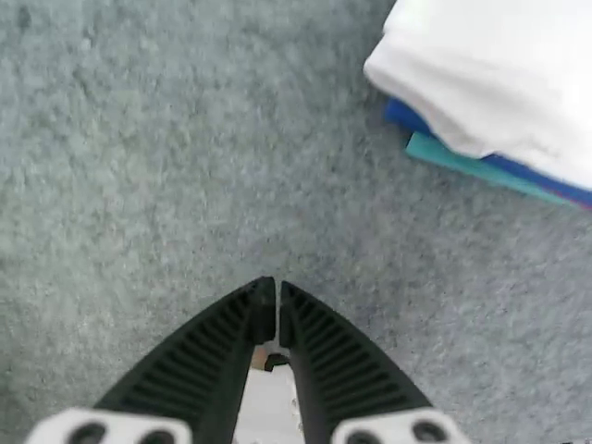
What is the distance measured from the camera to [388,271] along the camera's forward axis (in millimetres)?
241

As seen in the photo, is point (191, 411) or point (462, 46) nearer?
point (191, 411)

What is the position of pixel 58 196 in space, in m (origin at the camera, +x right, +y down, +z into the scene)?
(-0.133, -0.014, 0.226)

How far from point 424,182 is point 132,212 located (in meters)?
0.160

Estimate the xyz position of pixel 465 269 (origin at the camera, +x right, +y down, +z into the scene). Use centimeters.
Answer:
(9.2, 2.7, 24.2)

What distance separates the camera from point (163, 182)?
0.225m

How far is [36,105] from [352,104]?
0.163 metres

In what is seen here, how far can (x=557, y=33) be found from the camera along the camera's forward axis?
141 millimetres

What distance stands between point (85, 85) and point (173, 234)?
87mm

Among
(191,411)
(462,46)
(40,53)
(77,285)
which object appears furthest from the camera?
(77,285)

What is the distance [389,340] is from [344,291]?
43 millimetres

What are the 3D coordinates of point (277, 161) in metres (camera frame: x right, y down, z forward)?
(-0.015, -0.033, 0.224)

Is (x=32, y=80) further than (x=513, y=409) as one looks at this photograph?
No

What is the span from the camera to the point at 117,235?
9.11 inches

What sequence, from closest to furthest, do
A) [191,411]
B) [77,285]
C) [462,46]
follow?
[191,411], [462,46], [77,285]

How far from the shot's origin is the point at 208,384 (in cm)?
8.7

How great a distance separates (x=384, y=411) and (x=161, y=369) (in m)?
0.047

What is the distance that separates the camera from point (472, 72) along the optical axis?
0.480 feet

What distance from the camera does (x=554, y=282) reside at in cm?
24.5

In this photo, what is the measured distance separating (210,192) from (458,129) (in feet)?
0.427

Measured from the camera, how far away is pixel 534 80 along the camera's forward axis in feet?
0.472

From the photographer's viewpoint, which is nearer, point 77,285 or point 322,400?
point 322,400

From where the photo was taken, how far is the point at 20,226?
9.01 inches
